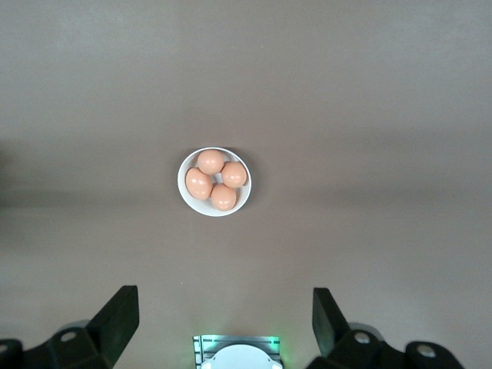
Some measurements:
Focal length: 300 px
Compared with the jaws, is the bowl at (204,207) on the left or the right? Left, that's it.
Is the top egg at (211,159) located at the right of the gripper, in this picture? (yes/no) no
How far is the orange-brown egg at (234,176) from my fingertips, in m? About 0.315 m.
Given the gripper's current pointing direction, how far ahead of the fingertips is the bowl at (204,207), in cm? 34.6 cm.
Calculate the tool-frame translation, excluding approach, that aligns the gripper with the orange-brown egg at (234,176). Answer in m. It's 0.007 m left and 0.039 m up in the gripper's frame.
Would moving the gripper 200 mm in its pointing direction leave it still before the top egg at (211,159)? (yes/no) yes
